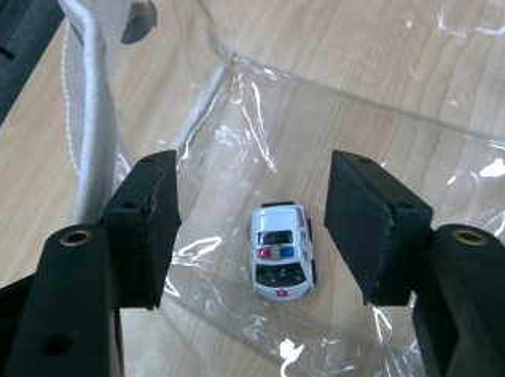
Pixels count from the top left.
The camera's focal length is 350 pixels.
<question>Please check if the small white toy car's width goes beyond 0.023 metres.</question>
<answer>yep</answer>
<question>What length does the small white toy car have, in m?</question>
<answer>0.061</answer>
